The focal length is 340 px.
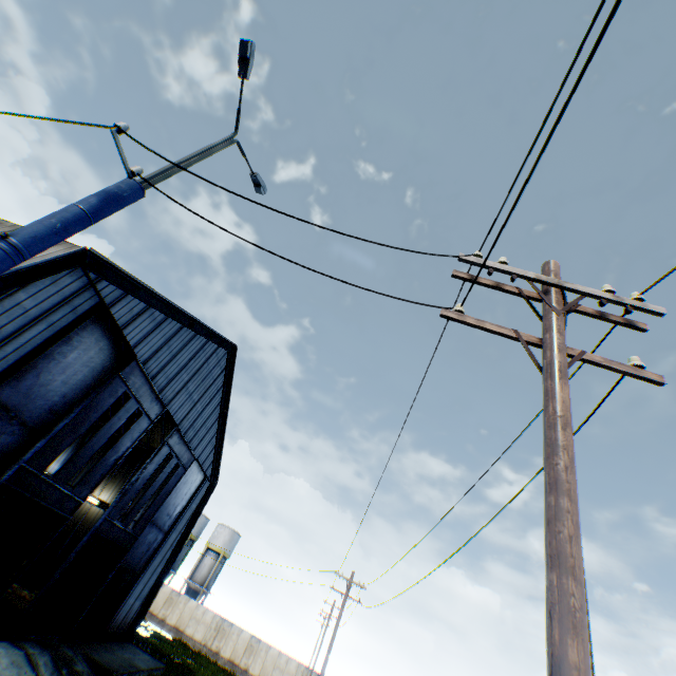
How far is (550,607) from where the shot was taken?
2.06 metres

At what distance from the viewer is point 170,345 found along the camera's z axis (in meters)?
18.0

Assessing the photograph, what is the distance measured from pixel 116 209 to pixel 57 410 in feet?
46.3

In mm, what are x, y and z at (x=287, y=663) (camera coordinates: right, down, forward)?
(-5557, 36092, 37438)

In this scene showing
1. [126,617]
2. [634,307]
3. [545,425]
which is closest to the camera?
[545,425]

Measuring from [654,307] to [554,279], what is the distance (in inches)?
43.4

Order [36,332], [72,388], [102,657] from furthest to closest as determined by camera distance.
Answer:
[102,657] → [72,388] → [36,332]

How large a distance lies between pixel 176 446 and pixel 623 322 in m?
23.1

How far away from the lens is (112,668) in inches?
683

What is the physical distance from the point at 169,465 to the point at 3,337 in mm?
13474

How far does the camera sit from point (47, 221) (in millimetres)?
3039

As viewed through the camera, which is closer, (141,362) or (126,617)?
(141,362)

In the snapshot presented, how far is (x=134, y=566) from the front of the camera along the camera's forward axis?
854 inches

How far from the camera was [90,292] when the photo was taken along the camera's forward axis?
12711 millimetres

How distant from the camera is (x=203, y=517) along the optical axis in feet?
171

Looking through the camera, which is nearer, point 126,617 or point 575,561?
point 575,561

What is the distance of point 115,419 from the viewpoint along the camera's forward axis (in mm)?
15820

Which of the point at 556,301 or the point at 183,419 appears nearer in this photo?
the point at 556,301

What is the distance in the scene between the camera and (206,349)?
69.7 feet

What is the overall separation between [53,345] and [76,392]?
315 cm

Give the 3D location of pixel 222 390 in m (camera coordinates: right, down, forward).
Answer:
(-8.53, 3.86, 24.94)

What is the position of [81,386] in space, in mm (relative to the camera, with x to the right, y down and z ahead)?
(-10817, 2030, 14273)

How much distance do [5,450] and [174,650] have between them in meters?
31.7
